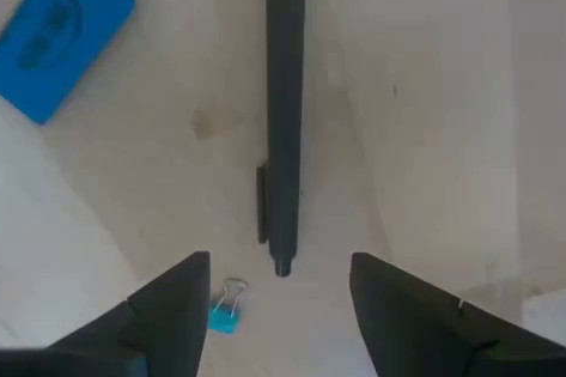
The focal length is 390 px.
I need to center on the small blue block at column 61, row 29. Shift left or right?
From the hand's current position, the small blue block at column 61, row 29 is to the left.
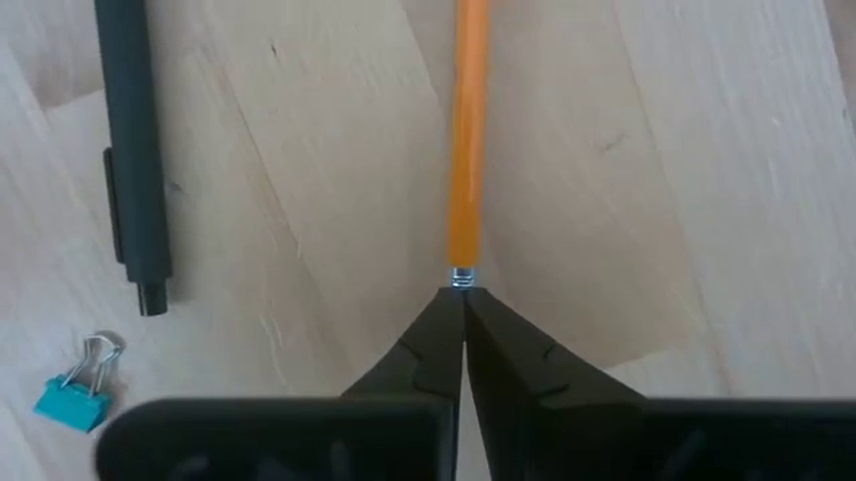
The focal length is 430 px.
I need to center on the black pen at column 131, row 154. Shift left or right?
From the hand's current position, the black pen at column 131, row 154 is to the left.
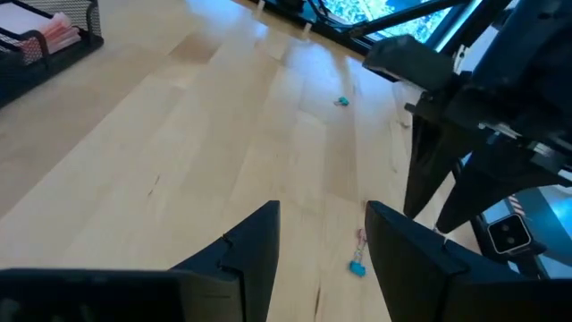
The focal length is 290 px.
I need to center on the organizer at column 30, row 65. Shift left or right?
From the hand's current position, the organizer at column 30, row 65 is to the left.
